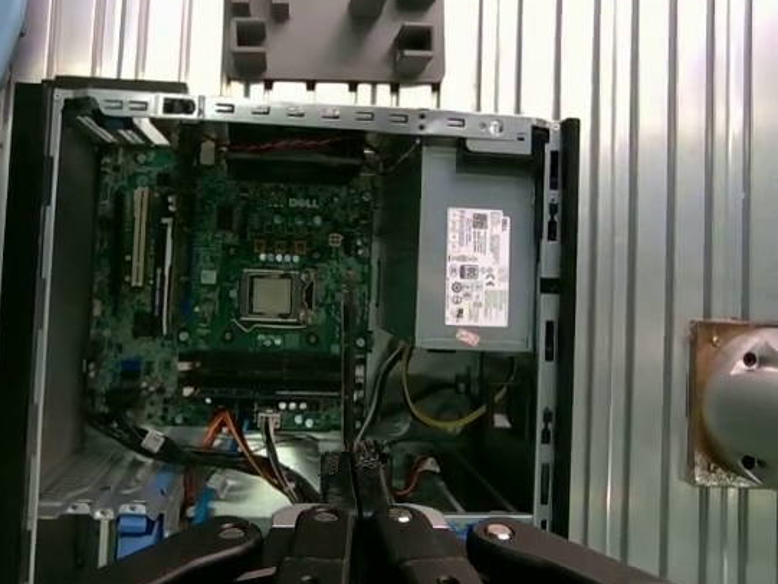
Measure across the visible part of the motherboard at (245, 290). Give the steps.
True size ~ 24.3 cm
Opposite edges: (94, 282), (370, 298)
Size in the image = sqrt((370 - 94)**2 + (298 - 282)**2) = 276 px
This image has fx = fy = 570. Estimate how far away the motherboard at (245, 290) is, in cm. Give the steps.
Depth = focal length * true size / size in the image = 570 * 24.3 / 276 = 50.2 cm
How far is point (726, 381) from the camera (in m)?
0.518
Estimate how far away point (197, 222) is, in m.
0.506
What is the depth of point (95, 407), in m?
0.484
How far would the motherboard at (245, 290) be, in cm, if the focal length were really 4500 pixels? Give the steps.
Depth = focal length * true size / size in the image = 4500 * 24.3 / 276 = 396.2 cm
